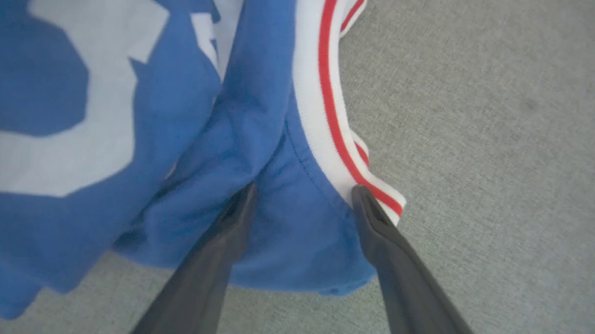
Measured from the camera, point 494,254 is 0.12 metres away.
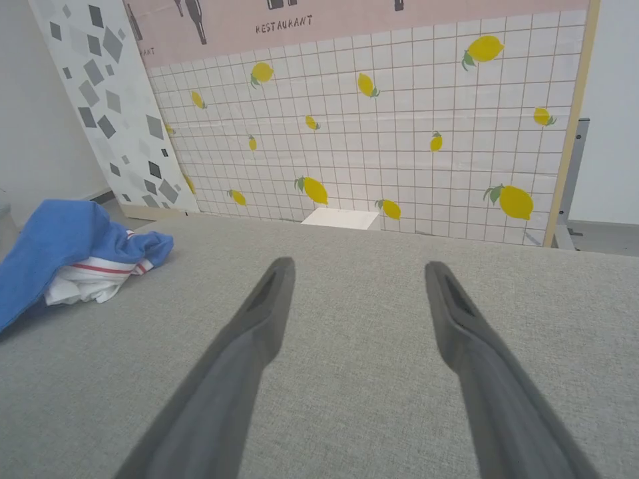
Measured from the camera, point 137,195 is 1.54 metres away.
